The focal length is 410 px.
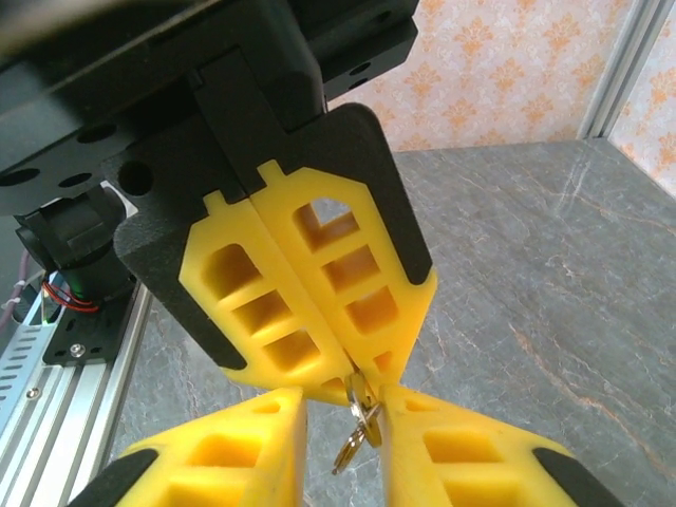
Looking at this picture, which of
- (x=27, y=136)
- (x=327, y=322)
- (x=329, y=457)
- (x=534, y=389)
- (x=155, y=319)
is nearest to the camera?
(x=27, y=136)

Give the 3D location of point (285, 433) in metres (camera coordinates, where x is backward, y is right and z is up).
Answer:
(-0.069, -0.010, -0.031)

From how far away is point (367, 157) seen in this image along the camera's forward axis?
0.074 m

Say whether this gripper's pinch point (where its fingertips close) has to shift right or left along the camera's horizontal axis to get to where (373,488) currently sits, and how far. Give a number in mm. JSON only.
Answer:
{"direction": "right", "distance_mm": 24}

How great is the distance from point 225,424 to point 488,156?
677 mm

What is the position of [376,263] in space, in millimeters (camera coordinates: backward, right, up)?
(-85, 7, -3)

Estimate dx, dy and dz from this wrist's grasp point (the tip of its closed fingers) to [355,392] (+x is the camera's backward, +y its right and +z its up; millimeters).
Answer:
(-2, 3, 2)

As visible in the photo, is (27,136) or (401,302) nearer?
(27,136)

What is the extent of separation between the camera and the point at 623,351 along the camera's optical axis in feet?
1.340

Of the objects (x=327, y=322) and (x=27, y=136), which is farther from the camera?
(x=327, y=322)

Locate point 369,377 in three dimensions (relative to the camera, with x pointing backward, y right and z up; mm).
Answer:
(-97, 6, -30)

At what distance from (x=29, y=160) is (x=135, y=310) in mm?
437

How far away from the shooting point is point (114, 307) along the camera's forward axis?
45.0 cm

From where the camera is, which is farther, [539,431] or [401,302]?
[539,431]

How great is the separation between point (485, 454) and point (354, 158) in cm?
5.5

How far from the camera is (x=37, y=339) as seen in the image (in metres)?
0.432

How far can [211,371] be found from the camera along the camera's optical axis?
1.319 feet

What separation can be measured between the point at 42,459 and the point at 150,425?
87 millimetres

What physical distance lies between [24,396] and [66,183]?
16.35 inches

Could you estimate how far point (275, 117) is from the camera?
6.9 cm

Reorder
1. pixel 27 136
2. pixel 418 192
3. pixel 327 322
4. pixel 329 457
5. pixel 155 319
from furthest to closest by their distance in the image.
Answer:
1. pixel 418 192
2. pixel 155 319
3. pixel 329 457
4. pixel 327 322
5. pixel 27 136

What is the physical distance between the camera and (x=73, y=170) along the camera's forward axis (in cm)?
7.9

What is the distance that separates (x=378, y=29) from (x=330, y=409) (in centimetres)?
33.7

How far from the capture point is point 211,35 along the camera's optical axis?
0.063m

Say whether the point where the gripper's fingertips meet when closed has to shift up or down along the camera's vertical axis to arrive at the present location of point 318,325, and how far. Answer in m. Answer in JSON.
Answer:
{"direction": "up", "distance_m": 0.019}

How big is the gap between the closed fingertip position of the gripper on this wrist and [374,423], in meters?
0.009

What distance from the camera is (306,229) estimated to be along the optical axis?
84 millimetres
